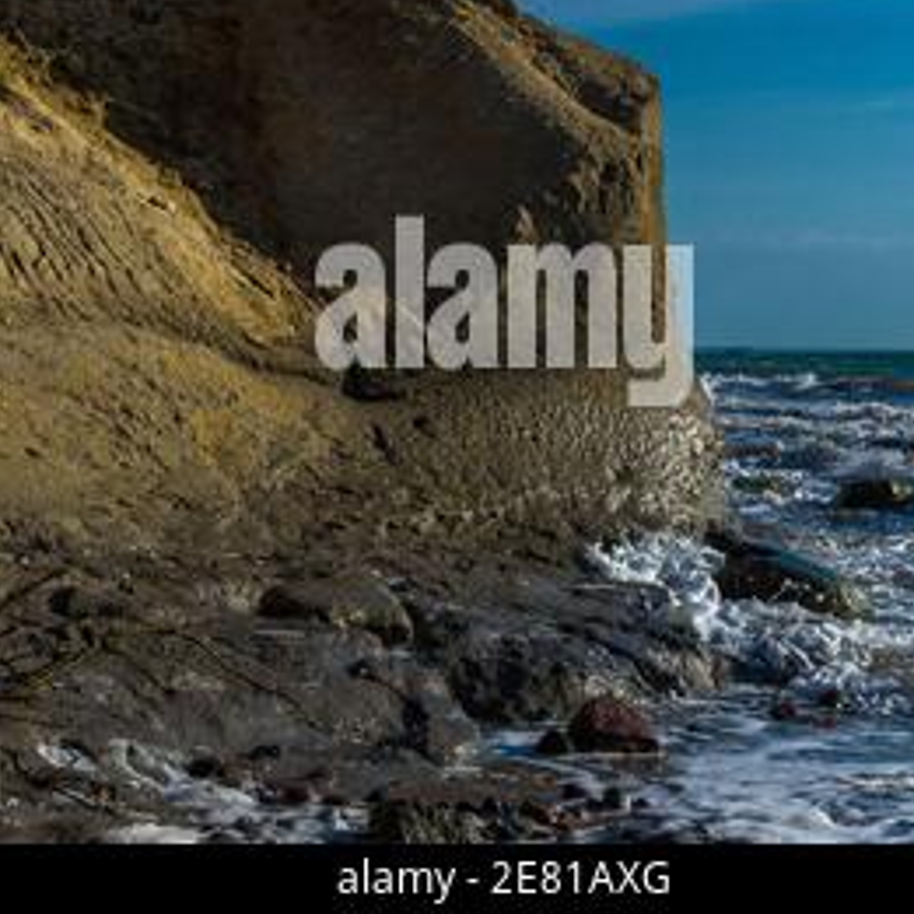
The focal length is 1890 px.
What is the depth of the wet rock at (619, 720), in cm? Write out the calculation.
Opposite edges: (566, 725), (656, 729)
True size ≈ 30.0 cm
Size in pixels = √((656 − 566)² + (729 − 725)²) = 90 px
Depth = focal length × true size / size in pixels = 1890 × 30.0 / 90 = 630.0 cm
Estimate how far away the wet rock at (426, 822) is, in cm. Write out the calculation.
Opposite edges: (368, 822), (484, 822)
True size ≈ 31.0 cm
Size in pixels = 484 − 368 = 116 px
Depth = focal length × true size / size in pixels = 1890 × 31.0 / 116 = 505.1 cm
